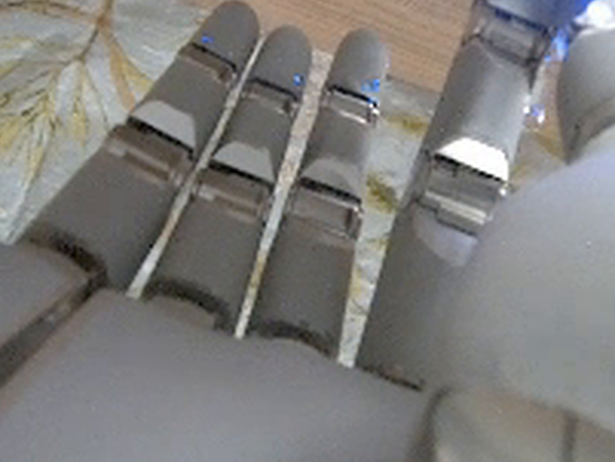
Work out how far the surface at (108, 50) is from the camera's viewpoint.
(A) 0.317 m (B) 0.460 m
B
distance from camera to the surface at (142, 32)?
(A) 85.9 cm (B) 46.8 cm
B
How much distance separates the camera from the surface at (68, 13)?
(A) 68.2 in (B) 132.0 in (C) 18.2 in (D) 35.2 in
C
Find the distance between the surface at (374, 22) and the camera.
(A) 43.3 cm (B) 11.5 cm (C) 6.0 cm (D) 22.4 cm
A
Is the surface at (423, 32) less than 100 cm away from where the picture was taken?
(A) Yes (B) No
A
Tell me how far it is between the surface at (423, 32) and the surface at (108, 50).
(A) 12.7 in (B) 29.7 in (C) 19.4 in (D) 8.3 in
D
